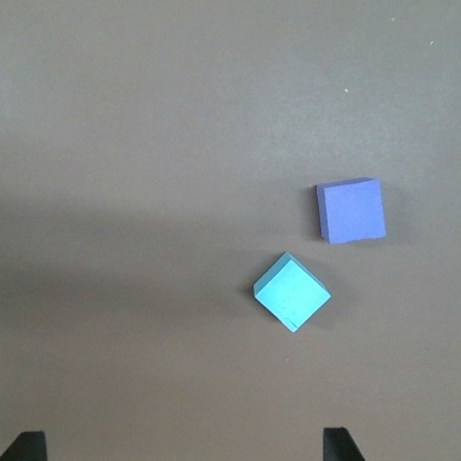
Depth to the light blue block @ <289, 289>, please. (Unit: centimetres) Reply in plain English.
The light blue block @ <289, 289> is at a depth of 51.6 cm.
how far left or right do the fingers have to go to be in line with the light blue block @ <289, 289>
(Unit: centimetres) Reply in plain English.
The left/right gap between the gripper fingers and the light blue block @ <289, 289> measures 9.3 cm right.
